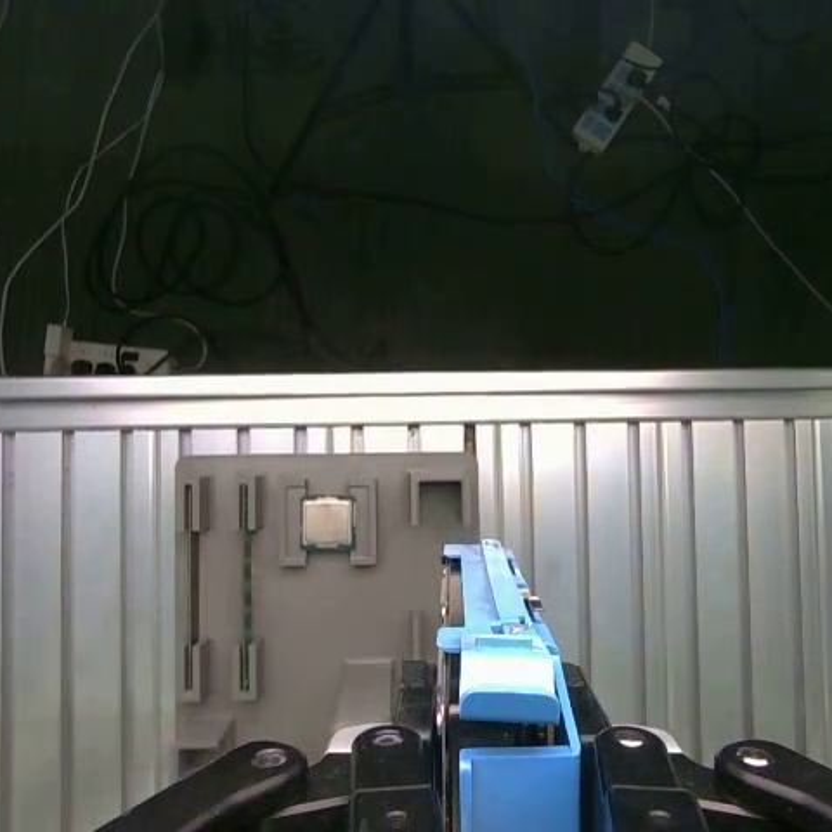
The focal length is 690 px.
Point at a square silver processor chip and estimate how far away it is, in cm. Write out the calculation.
Location: (326, 515)
Opposite edges: (302, 523), (352, 523)
Span in pixels = 352 - 302 = 50 px
Physical span: about 3.3 cm
Depth = focal length * physical span / span in pixels = 690 * 3.3 / 50 = 45.5 cm
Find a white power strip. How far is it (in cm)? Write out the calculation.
Location: (68, 356)
Opposite edges: (44, 350), (165, 350)
Span in pixels = 165 - 44 = 121 px
Physical span: about 22.1 cm
Depth = focal length * physical span / span in pixels = 690 * 22.1 / 121 = 126.0 cm
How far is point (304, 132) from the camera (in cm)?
129.4
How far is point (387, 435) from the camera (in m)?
0.482
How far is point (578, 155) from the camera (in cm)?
132.9
